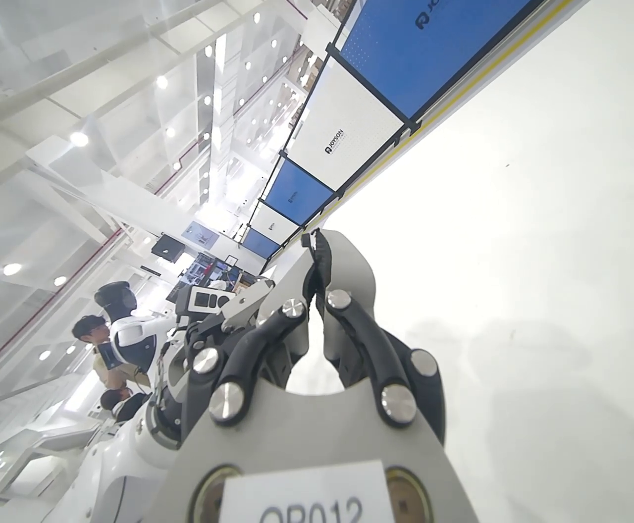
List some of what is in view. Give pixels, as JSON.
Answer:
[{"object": "little black nub", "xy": [307, 240]}]

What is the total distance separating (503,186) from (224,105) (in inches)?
299.79

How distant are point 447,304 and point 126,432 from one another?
32.8 cm

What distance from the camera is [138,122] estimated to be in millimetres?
5194

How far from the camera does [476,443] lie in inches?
5.31

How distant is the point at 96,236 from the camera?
539.1 centimetres

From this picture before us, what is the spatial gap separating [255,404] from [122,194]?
6.41 meters

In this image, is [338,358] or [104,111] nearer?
[338,358]

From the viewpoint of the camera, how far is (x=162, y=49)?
468.8 centimetres

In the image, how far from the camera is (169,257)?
517.2 centimetres

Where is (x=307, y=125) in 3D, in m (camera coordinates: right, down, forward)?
(-0.149, -1.466, 2.625)

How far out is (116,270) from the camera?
5.65 m

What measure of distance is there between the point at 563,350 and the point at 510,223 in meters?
0.11

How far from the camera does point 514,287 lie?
16.6 cm

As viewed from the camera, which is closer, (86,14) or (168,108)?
(86,14)

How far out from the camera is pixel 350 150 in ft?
8.89

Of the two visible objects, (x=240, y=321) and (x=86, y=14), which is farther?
(x=86, y=14)

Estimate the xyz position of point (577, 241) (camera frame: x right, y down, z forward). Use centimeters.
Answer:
(17.1, -0.5, 14.9)
